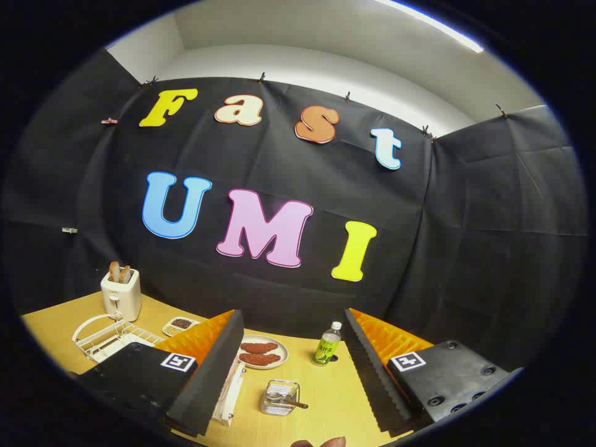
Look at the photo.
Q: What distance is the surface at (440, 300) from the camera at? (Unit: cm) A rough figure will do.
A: 68 cm
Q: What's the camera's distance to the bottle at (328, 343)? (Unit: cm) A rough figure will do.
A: 49 cm
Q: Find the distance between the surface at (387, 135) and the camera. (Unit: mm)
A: 870 mm
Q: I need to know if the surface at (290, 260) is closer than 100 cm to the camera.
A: yes
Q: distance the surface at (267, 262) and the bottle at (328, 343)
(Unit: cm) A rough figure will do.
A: 42 cm
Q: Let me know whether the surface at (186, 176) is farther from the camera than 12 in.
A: yes
